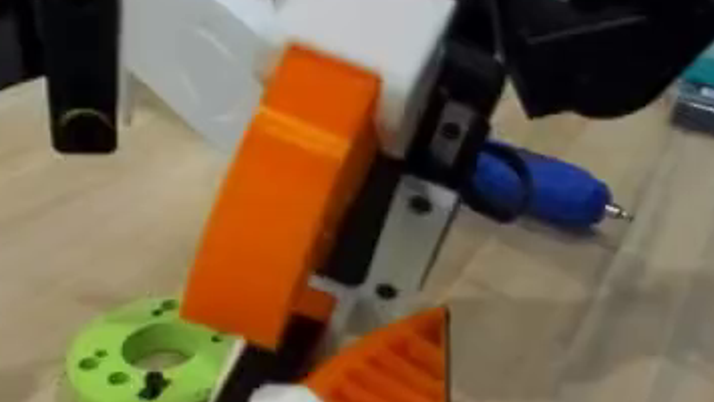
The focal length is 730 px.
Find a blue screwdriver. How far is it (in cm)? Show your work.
Pixel: (566, 197)
Endpoints: (544, 222), (562, 161)
Size in the image = sqrt((562 - 544)^2 + (222 - 161)^2) = 64 px
Physical size: about 4.9 cm
Depth = focal length * physical size / size in the image = 730 * 4.9 / 64 = 55.9 cm
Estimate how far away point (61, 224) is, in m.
0.491
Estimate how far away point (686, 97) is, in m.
0.766
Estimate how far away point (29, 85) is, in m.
0.651
